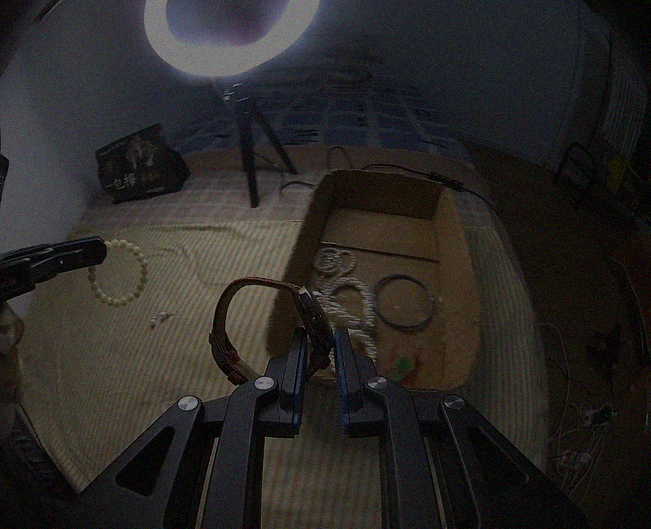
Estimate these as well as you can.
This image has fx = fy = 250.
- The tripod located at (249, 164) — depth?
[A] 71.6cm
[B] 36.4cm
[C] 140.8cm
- B
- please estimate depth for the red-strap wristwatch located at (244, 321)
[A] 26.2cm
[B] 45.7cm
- A
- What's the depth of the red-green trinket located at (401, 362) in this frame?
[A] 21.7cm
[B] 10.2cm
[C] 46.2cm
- A
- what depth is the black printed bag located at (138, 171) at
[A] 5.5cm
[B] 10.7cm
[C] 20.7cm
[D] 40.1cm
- D
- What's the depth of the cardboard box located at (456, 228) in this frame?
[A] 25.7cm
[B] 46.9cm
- A
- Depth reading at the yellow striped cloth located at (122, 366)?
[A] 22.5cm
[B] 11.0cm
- A
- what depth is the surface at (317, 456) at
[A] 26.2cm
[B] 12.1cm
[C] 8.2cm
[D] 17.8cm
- D
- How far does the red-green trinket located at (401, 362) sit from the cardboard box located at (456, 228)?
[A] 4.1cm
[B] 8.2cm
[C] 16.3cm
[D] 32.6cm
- C
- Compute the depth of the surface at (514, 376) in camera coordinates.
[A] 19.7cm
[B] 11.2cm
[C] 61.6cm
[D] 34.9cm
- A
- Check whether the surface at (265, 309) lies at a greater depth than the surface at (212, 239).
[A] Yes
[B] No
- B
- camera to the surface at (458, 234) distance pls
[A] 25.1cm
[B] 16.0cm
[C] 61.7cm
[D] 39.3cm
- A
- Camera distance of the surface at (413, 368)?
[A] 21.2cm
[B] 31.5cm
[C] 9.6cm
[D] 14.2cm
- A
